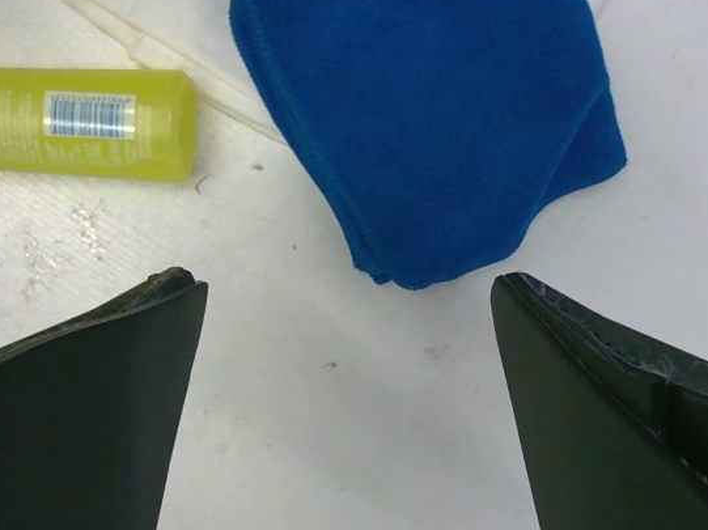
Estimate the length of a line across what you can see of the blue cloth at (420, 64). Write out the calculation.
Actual size ≈ 15.1 cm
Opposite edges: (268, 108), (591, 16)
Size in the image = √((591 − 268)² + (108 − 16)²) = 336 px
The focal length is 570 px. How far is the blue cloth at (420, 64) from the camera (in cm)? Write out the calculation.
Depth = focal length × actual size / size in the image = 570 × 15.1 / 336 = 25.6 cm
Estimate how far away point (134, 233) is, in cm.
27.1
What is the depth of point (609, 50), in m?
0.29
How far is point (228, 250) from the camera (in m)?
0.28
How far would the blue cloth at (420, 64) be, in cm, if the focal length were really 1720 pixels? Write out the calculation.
Depth = focal length × actual size / size in the image = 1720 × 15.1 / 336 = 77.3 cm
